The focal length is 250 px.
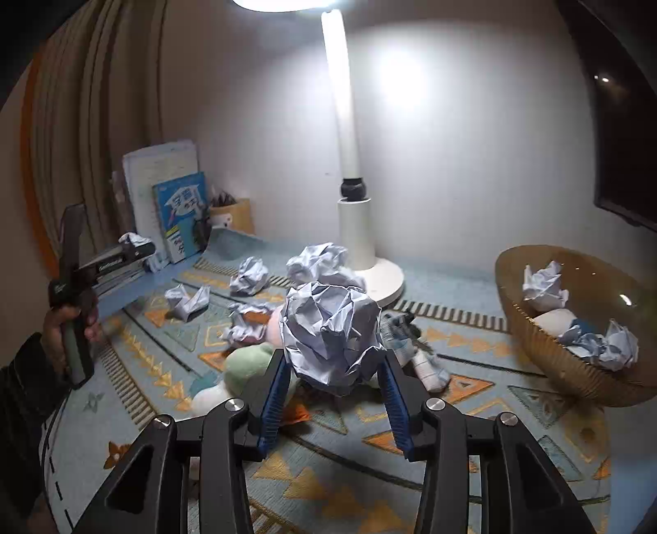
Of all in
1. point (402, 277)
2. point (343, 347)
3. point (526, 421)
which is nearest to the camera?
point (343, 347)

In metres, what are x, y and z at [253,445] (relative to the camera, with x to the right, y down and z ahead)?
(-0.023, 0.047, 0.064)

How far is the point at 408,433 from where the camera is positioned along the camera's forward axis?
6.9 centimetres

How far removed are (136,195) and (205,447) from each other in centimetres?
67.0

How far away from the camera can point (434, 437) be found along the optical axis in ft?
0.21

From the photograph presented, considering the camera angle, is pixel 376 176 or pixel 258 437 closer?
pixel 258 437

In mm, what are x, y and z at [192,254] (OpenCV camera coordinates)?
(-389, -100, 645)

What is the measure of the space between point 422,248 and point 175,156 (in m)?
0.66

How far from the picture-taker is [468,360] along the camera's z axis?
0.21 meters

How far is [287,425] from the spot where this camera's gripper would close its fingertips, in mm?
93

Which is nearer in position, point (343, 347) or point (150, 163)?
point (343, 347)

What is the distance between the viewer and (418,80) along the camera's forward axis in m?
0.27

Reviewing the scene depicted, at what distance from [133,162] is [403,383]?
2.295 ft

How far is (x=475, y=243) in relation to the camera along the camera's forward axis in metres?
0.35

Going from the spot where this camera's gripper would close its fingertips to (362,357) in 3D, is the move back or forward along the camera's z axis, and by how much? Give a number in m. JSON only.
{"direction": "back", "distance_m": 0.027}

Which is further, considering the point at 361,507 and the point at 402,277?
the point at 402,277

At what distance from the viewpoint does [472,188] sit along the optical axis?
0.32 metres

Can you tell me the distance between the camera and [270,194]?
0.53 m

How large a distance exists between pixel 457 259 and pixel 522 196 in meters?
0.15

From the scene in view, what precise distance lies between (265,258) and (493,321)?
397 mm

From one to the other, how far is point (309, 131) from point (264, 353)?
1.399ft

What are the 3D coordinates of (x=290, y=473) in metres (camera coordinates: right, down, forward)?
(-0.028, 0.126, 0.141)

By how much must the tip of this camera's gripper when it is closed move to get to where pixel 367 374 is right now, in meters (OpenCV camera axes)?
(0.015, 0.000, -0.024)

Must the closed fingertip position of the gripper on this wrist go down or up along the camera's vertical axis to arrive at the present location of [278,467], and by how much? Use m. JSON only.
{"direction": "down", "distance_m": 0.088}

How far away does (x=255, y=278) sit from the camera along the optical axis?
0.37m

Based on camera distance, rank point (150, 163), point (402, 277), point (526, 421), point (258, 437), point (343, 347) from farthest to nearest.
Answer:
point (150, 163) > point (402, 277) > point (526, 421) > point (343, 347) > point (258, 437)

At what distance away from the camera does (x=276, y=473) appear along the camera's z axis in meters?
0.14
